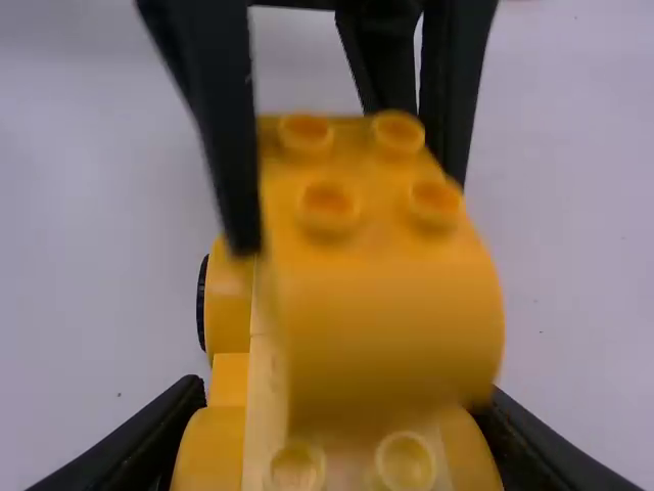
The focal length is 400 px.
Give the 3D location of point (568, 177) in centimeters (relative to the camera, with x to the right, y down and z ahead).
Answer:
(10.6, -3.2, 17.5)

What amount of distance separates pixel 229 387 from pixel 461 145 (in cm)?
6.5

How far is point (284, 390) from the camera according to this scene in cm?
5.6

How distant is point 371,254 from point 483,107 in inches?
7.35

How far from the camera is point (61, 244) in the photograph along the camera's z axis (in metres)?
0.131

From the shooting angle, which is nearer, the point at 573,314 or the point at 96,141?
the point at 573,314

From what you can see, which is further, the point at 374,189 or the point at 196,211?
the point at 196,211

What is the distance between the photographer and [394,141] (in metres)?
0.068

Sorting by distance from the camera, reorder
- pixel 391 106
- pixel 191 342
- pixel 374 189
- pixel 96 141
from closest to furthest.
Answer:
pixel 374 189 < pixel 391 106 < pixel 191 342 < pixel 96 141

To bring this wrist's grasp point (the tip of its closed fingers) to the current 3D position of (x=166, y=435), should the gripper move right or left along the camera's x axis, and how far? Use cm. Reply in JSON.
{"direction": "left", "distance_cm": 2.8}

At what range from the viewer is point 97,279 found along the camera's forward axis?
0.404 ft

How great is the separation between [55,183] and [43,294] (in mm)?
52

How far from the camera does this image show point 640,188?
17.4 centimetres

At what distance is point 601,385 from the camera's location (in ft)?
0.369

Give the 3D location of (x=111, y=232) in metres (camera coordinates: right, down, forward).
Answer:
(-0.074, -0.006, 0.136)

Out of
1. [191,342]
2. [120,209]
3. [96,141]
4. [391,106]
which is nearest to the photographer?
[391,106]

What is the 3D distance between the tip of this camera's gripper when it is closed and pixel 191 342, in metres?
0.044

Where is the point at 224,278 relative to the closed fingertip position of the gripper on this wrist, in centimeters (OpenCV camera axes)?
(-2.3, -2.9, -0.7)

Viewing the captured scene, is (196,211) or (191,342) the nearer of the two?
(191,342)

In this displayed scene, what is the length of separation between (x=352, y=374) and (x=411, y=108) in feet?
0.210

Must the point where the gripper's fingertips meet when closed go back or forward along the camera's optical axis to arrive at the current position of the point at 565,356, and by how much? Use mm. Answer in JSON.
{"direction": "forward", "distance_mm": 23}

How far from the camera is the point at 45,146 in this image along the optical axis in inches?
6.41

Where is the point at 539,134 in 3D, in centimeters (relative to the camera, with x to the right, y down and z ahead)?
(10.4, -5.7, 19.6)

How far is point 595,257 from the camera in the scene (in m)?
0.145

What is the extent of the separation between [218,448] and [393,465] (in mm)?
31

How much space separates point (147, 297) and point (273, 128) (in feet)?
0.252

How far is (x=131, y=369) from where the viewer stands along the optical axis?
10.6cm
